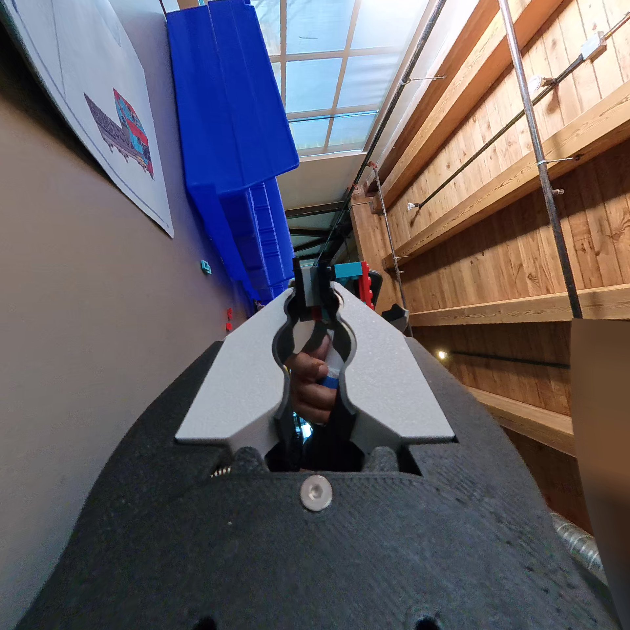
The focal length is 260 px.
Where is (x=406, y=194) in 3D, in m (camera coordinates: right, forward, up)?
(1.593, 4.591, 2.095)

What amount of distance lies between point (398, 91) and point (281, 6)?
1.429 metres

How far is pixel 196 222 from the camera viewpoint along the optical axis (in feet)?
0.835

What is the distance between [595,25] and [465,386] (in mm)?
3802

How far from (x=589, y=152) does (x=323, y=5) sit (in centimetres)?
250.1

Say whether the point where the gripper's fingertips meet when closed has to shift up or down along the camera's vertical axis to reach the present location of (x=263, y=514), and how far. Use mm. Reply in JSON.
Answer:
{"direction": "down", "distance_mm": 52}

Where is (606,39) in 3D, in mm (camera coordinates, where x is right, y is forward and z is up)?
(1994, 1810, 1886)

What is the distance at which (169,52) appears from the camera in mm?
291

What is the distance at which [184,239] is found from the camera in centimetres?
20.8

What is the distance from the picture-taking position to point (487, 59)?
237.3 cm

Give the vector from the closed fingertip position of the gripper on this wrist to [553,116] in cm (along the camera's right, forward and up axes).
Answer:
(200.1, 206.7, 164.9)

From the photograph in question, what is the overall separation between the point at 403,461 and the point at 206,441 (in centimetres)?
4.7

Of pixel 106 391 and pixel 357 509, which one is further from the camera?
pixel 106 391

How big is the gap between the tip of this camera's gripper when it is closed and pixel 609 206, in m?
2.954

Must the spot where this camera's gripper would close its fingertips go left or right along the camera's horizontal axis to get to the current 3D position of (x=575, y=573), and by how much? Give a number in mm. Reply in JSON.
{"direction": "right", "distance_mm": 43}

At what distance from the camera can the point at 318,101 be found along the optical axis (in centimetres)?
333.6

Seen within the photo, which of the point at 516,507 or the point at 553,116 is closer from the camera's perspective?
the point at 516,507

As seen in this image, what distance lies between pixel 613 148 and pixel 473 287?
5.922ft

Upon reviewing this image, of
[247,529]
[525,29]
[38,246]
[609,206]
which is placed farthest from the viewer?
[525,29]

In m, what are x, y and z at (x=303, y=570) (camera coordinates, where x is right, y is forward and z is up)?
(-0.002, 0.041, -0.040)

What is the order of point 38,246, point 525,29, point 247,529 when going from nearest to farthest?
point 247,529, point 38,246, point 525,29

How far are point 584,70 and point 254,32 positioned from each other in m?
3.055

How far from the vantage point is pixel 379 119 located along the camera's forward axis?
3776 millimetres

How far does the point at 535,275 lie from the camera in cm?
264.3

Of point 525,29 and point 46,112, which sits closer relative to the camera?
point 46,112

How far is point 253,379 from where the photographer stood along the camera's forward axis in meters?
0.079

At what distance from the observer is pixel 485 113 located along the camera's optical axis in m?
2.826
